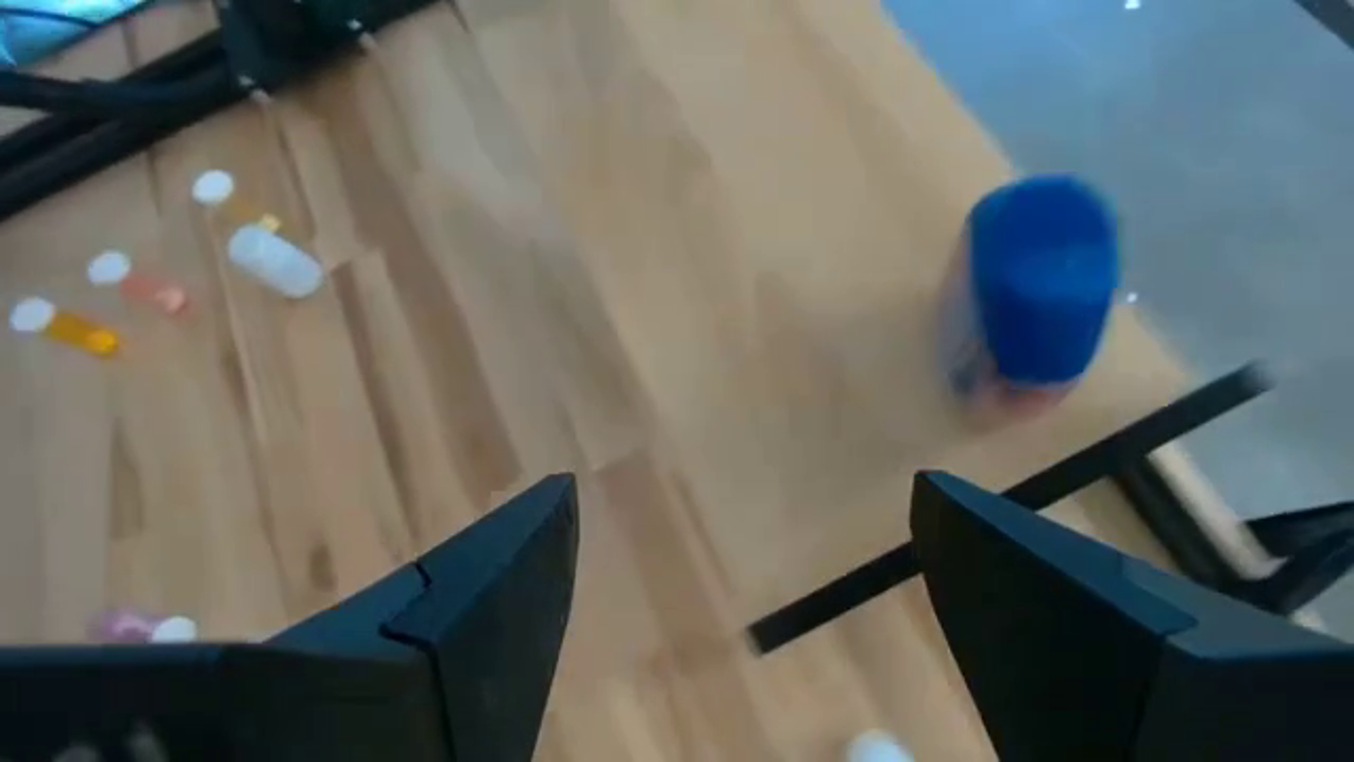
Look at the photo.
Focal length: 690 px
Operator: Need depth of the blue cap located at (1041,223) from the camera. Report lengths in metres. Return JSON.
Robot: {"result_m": 0.205}
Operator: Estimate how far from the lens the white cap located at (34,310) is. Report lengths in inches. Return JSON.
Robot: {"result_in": 19.6}
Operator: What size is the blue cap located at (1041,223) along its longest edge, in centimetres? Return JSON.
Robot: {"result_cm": 6.3}
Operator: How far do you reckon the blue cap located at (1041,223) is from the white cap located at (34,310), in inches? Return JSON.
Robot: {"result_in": 25.9}
